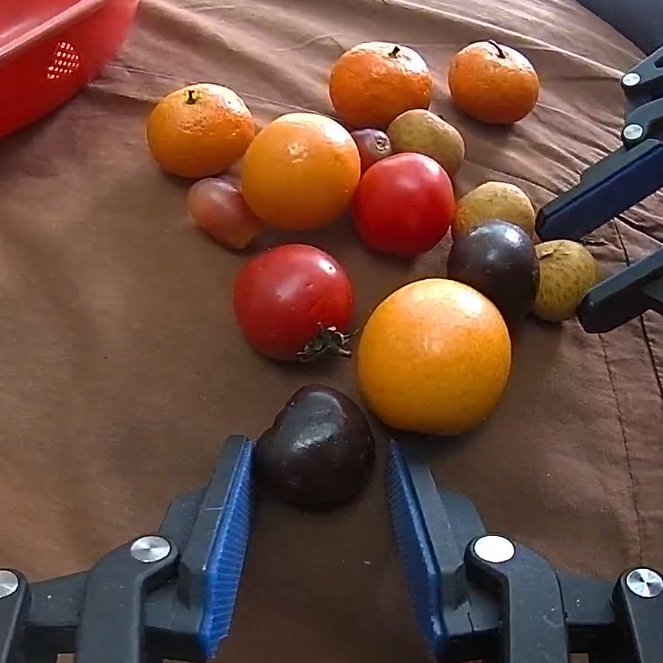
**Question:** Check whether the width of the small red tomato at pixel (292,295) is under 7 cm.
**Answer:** yes

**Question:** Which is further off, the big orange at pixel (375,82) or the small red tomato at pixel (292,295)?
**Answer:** The big orange is deeper.

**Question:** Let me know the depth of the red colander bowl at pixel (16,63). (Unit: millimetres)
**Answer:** 153 mm from the camera.

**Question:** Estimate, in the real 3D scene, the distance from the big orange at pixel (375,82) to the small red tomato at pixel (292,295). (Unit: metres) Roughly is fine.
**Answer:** ~0.09 m

